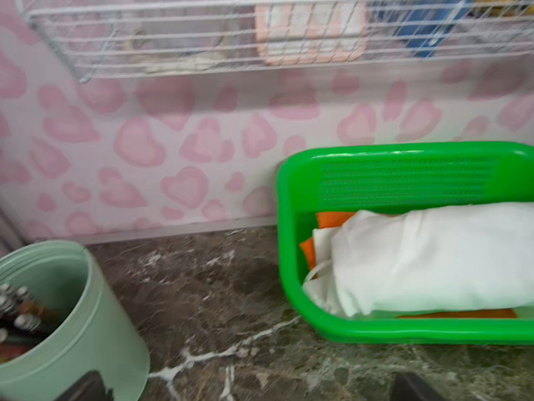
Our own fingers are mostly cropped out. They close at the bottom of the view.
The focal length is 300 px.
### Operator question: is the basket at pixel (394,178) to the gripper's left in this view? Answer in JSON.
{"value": false}

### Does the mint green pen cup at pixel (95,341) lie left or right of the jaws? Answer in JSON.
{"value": "left"}

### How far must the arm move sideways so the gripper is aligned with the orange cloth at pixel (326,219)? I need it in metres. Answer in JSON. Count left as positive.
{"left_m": -0.112}

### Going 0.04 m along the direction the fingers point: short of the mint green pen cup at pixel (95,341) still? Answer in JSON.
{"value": true}

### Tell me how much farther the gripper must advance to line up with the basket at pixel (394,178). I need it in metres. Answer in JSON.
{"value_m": 0.347}

